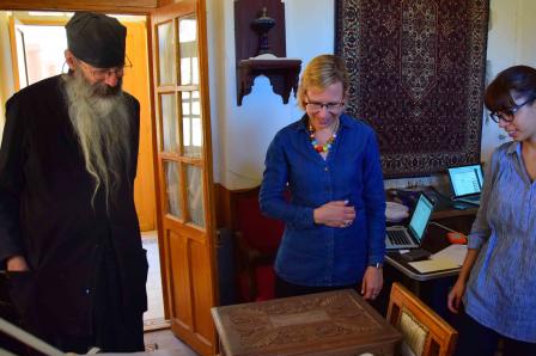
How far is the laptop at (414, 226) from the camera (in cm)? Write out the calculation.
Opposite edges: (433, 202), (387, 249)
Actual span ≈ 31.8 cm
Apparent span = √((433 − 387)² + (249 − 202)²) = 66 px
Focal length ≈ 520 px
Distance = focal length × actual span / apparent span = 520 × 31.8 / 66 = 250.5 cm
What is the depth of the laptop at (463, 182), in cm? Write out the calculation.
Opposite edges: (475, 164), (474, 205)
Actual span ≈ 26.4 cm
Apparent span = √((475 − 474)² + (205 − 164)²) = 41 px
Distance = focal length × actual span / apparent span = 520 × 26.4 / 41 = 334.8 cm
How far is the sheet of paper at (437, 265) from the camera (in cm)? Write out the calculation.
Opposite edges: (412, 268), (456, 262)
Actual span ≈ 19.1 cm
Apparent span = √((456 − 412)² + (268 − 262)²) = 44 px
Distance = focal length × actual span / apparent span = 520 × 19.1 / 44 = 225.7 cm
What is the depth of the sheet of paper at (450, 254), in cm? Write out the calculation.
Opposite edges: (431, 255), (463, 262)
Actual span ≈ 15.0 cm
Apparent span = √((463 − 431)² + (262 − 255)²) = 33 px
Distance = focal length × actual span / apparent span = 520 × 15.0 / 33 = 236.4 cm
